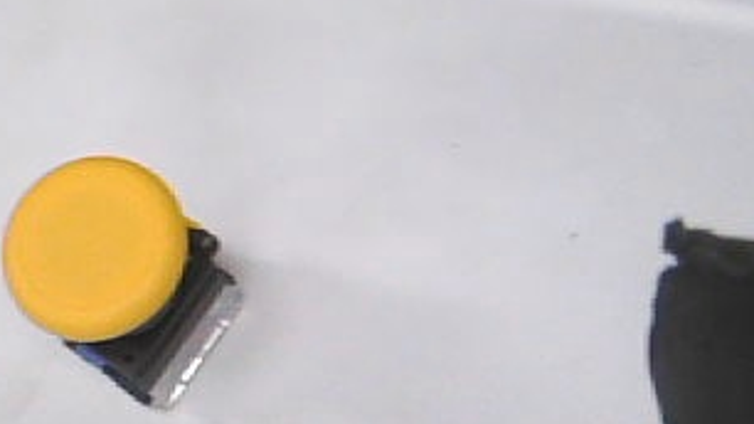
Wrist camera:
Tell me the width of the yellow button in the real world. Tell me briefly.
3.8 centimeters or so.

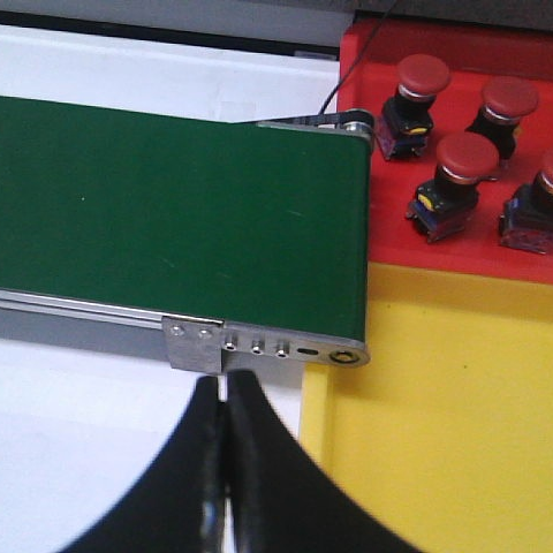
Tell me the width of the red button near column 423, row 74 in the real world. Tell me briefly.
3.4 centimeters or so.

